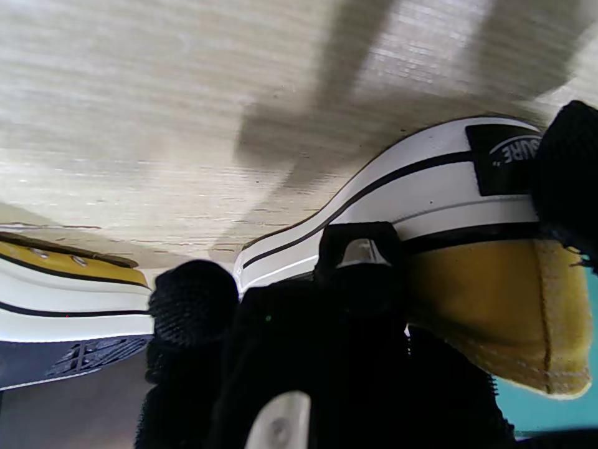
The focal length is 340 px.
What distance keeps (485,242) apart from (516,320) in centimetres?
2.0

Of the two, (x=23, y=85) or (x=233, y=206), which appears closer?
(x=23, y=85)

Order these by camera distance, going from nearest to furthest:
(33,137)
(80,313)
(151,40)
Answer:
(151,40) < (33,137) < (80,313)

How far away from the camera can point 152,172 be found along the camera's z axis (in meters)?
0.107

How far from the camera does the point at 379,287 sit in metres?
0.071

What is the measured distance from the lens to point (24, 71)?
6.5cm

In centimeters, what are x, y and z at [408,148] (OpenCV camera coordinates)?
(2.9, -2.0, 8.7)

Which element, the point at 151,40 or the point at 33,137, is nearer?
the point at 151,40

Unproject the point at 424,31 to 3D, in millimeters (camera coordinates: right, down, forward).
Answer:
(22, -34, 57)

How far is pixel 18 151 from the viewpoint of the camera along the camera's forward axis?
93 millimetres

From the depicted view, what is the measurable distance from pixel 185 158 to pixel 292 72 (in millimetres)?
46

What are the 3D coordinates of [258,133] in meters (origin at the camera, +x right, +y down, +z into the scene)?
(-0.010, -0.023, 0.088)

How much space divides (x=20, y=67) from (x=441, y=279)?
96 mm

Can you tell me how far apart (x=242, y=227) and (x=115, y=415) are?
43.1cm

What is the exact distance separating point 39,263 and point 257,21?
0.169 meters

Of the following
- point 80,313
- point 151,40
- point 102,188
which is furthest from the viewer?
point 80,313

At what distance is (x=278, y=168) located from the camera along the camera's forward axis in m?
0.108

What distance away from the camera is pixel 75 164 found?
0.100m

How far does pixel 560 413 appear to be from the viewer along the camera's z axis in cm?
23.0

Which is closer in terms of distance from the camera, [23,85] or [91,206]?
[23,85]

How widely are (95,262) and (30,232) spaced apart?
1.85 inches

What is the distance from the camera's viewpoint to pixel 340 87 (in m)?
0.071

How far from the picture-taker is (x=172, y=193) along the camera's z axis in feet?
0.403
